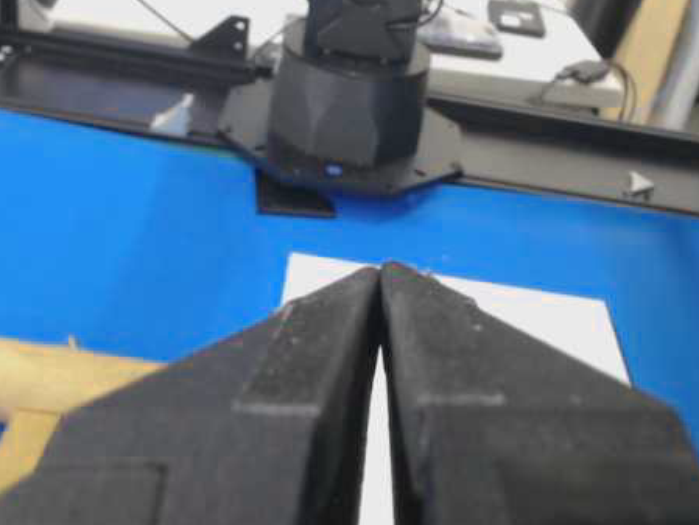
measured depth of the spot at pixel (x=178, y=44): 103 cm
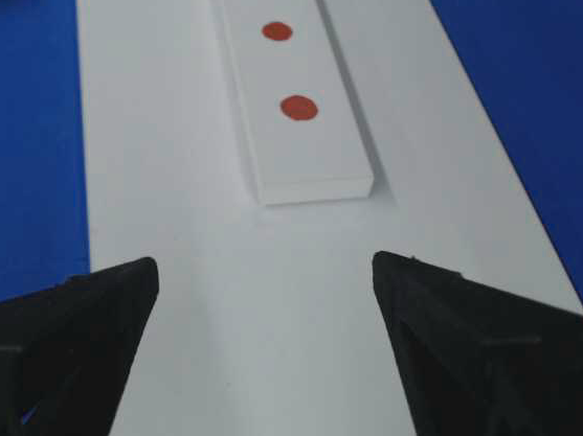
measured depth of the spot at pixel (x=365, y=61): 41 cm
